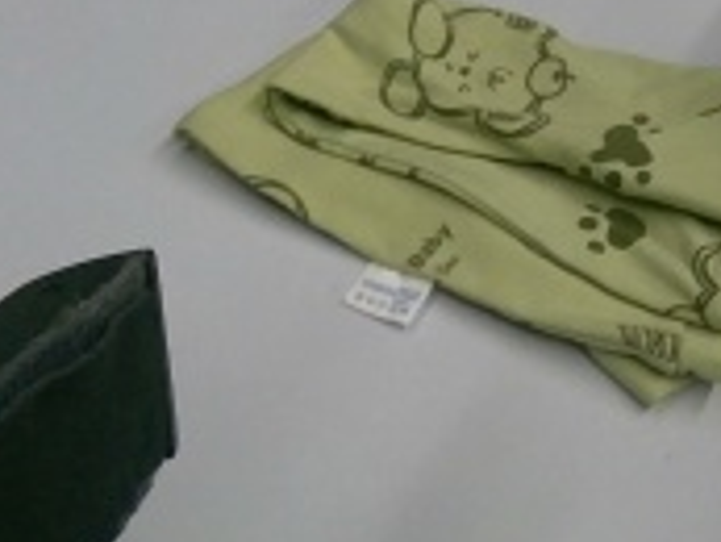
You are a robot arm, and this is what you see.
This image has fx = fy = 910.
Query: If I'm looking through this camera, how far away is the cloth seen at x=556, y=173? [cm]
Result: 35.1 cm.
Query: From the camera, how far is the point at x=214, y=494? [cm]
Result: 27.1 cm.
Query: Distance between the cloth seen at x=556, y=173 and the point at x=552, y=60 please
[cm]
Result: 5.7 cm.
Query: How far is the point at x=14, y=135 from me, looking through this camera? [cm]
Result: 36.5 cm.
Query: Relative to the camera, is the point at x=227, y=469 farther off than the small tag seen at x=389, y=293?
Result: No.
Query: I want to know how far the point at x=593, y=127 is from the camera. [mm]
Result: 347 mm.
